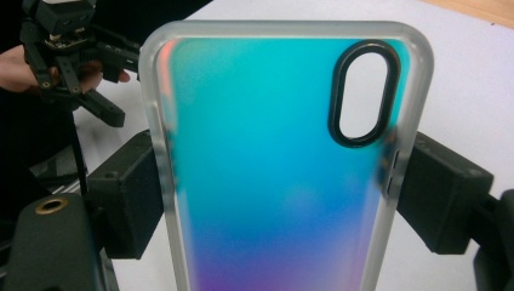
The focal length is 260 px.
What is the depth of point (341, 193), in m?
0.090
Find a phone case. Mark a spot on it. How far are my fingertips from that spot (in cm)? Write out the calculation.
Where the fingertips would meet: at (277, 160), depth ≈ 11.2 cm
Phone case: at (273, 164), depth ≈ 8.6 cm
Forward = object depth − fingertip depth = 8.6 − 11.2 = -2.6 cm
Right of the fingertips ≈ -0.3 cm
Down from the fingertips ≈ 0.0 cm
Total distance = √(forward² + right² + down²) = √((-2.6)² + (-0.3)² + 0.0²) = 2.6 cm
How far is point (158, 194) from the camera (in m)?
0.087
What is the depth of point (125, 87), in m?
0.436
